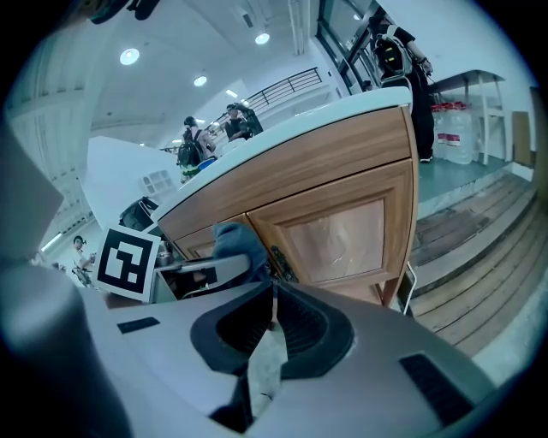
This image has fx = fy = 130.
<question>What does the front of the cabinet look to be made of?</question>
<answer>It looks to be made of wood or a wood-look panel.</answer>
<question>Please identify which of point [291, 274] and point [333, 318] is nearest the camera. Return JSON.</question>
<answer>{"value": "point [333, 318]"}</answer>
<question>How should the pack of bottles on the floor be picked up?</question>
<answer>Lift it with both hands, keeping it upright.</answer>
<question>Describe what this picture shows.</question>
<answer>A wide-angle view past a gripper shows a cabinet with a pale countertop in a bright room, with steps on the right and people in the background.</answer>
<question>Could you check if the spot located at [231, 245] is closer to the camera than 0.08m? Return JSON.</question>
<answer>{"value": false}</answer>
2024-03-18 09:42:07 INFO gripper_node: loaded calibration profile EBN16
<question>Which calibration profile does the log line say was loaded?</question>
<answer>The log line says calibration profile EBN16 was loaded.</answer>
